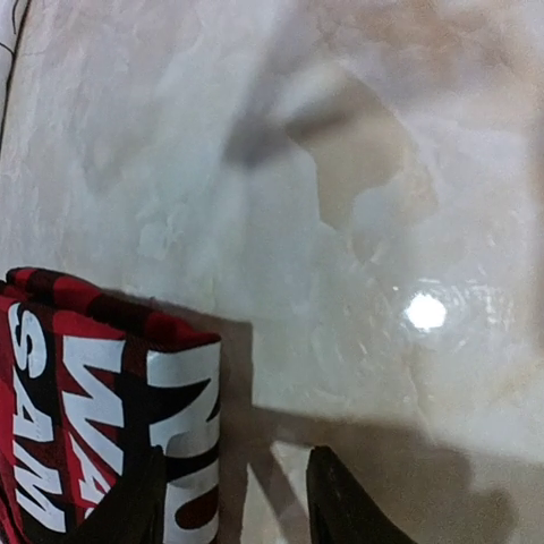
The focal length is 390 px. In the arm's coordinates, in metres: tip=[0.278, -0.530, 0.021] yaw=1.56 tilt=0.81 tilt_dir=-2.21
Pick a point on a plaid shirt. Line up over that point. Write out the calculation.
Plaid shirt: pixel (91, 379)
Going straight down, the gripper lands at: (272, 446)
Offset right in the image: about -0.043 m
Offset up in the image: about 0.019 m
Image right, in the arm's axes = (cos(yaw), sin(yaw)) = (cos(1.56), sin(1.56)) = (0.011, 1.000)
Image up, in the arm's axes = (-sin(yaw), cos(yaw)) = (-1.000, 0.011)
Move = offset right * image right + offset up * image up = -0.043 * (0.011, 1.000) + 0.019 * (-1.000, 0.011) = (-0.019, -0.043) m
Goal = tip + move = (0.278, -0.530) + (-0.019, -0.043) = (0.259, -0.573) m
Length of the move = sqrt((-0.019)^2 + (-0.043)^2) = 0.047 m
Lined up before moving (within 0.02 m)? 0.047 >= 0.02, so no
